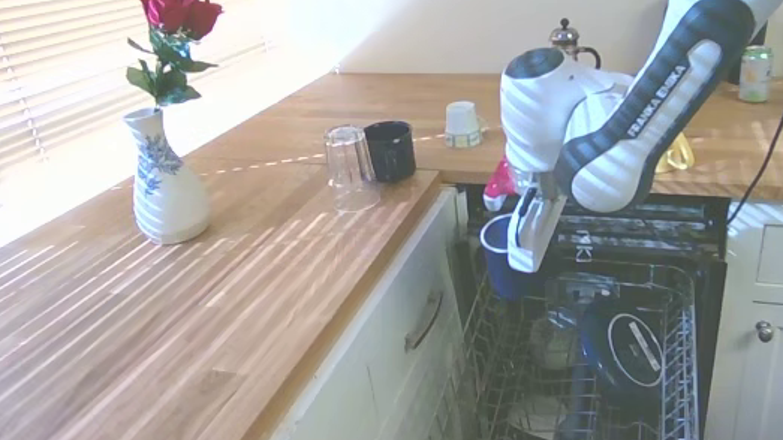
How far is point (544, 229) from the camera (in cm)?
77.4
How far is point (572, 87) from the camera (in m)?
0.663
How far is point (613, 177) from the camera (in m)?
0.591
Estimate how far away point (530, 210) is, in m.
0.738
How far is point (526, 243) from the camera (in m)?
0.718
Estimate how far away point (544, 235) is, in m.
0.778
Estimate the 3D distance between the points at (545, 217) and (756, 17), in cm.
36.1
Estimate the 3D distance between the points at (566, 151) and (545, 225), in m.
0.185
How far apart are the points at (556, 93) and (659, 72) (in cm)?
14.2
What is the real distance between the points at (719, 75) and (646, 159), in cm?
10.5
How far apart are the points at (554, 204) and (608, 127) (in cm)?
24.2
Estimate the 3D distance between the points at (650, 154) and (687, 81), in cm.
8.2
